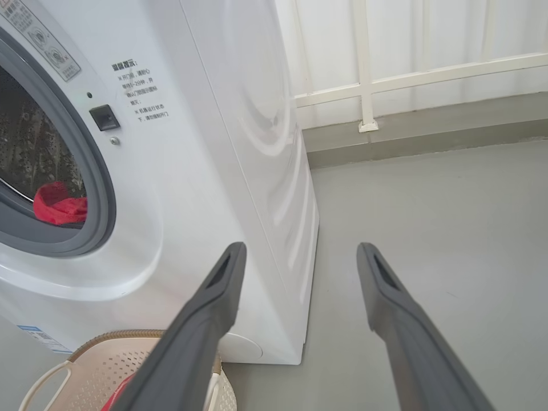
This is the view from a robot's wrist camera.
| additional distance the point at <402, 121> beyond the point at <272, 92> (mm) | 589 |
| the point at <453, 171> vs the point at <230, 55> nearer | point at <230, 55> |
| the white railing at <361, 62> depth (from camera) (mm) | 927 |
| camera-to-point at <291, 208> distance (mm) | 509 |
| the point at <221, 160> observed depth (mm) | 276 |
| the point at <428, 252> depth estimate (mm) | 615 |
